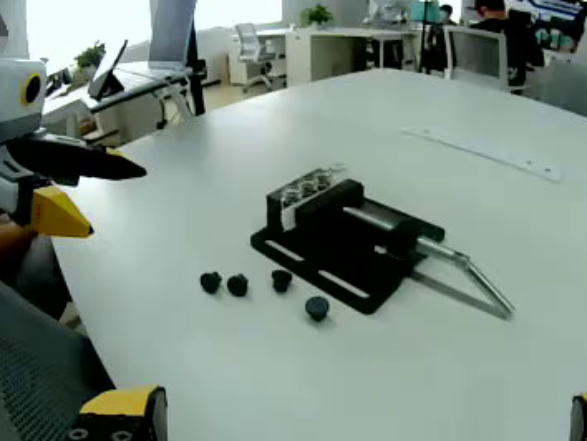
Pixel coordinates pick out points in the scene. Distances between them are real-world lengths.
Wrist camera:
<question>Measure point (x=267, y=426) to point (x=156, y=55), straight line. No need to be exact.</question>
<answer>1.06 m</answer>
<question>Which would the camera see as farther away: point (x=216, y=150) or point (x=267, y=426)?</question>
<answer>point (x=216, y=150)</answer>
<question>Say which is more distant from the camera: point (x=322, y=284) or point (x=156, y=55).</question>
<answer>point (x=156, y=55)</answer>
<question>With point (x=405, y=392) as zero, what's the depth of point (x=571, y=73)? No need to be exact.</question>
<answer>0.75 m</answer>
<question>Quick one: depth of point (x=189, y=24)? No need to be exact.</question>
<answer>0.74 m</answer>
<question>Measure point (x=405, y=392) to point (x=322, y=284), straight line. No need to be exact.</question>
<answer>0.12 m</answer>
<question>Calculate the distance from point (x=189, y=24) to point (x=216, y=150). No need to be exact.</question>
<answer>0.42 m</answer>
